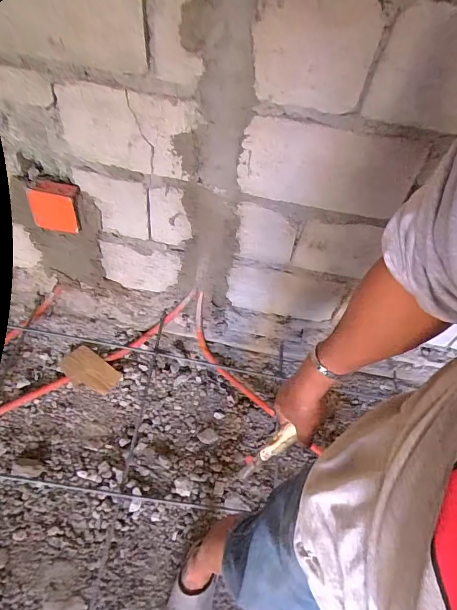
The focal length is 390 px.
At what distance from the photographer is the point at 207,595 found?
2.841 ft

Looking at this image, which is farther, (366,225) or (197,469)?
(197,469)

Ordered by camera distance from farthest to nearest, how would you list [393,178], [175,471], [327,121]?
[175,471] → [393,178] → [327,121]

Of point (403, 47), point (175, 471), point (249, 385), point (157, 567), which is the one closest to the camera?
point (403, 47)

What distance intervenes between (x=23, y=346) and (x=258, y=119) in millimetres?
996

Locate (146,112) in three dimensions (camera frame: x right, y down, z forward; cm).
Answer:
(-17.7, -41.7, 83.9)

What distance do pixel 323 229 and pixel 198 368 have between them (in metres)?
0.589

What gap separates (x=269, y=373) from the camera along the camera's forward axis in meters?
1.323

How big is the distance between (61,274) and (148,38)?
0.780 m

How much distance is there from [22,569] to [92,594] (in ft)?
0.587

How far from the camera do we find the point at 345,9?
0.655 m

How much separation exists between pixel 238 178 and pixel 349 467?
2.330 feet

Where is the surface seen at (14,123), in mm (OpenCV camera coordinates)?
(-531, -450, 964)

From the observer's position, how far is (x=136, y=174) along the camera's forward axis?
0.964 meters

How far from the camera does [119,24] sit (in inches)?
27.28

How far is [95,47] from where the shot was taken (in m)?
0.735

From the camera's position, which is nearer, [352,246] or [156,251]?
[352,246]

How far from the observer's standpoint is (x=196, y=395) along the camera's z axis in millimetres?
1226

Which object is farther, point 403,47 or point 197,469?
point 197,469

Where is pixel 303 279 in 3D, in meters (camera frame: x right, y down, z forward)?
(0.227, -0.078, 1.171)

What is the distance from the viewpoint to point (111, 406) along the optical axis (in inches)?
46.58

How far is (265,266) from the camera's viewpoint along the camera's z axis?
3.768 feet

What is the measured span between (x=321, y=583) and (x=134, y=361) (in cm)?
95.6
